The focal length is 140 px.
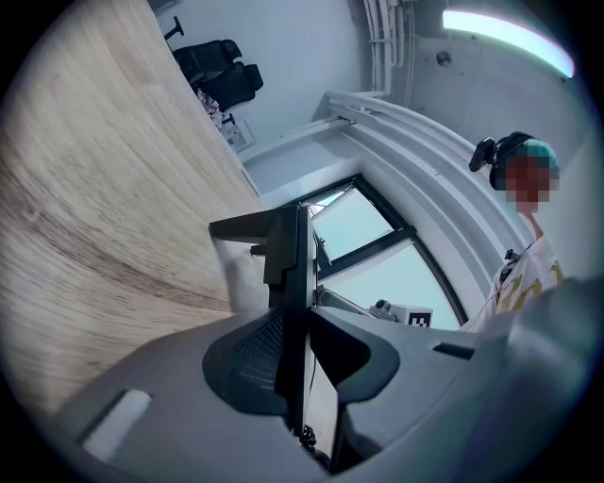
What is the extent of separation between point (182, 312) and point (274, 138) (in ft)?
7.074

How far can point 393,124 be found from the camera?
103.7cm

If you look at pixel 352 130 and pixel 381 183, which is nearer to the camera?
pixel 381 183

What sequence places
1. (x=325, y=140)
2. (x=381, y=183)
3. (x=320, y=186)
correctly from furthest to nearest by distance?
(x=325, y=140) → (x=320, y=186) → (x=381, y=183)

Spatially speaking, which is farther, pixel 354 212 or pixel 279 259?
pixel 354 212

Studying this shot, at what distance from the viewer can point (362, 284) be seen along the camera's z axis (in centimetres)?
115.8

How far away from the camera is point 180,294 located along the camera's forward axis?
0.253 ft

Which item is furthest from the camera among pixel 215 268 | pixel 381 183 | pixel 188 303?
pixel 381 183

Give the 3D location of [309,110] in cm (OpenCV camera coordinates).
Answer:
(12.4, -197.0, 175.1)

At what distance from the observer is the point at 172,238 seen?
0.087 metres

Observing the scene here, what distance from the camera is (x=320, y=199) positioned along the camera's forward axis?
1.708 m

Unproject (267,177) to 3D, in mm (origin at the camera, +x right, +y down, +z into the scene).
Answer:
(-400, -739, 1613)

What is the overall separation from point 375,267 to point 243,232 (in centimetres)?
130.6

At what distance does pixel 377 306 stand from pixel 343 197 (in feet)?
5.625

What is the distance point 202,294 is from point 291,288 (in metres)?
0.072

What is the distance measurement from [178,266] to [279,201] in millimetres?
1587

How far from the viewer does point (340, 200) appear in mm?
1769

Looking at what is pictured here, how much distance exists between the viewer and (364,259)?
116.4 cm

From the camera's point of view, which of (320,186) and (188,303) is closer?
(188,303)

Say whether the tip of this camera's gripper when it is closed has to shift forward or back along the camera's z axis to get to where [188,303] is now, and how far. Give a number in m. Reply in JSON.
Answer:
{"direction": "back", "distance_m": 0.030}

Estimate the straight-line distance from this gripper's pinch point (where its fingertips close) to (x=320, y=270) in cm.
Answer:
110.3

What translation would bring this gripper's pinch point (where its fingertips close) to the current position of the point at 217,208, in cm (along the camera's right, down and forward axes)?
(-12.0, -9.4, 6.4)

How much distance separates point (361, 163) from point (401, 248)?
1.064 metres

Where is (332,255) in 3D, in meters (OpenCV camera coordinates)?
(0.351, 0.176, 1.552)

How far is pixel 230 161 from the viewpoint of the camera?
31.0cm

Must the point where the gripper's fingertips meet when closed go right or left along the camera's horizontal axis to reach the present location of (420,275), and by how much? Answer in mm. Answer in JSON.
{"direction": "right", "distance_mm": 1048}

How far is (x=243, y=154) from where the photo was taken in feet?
5.516
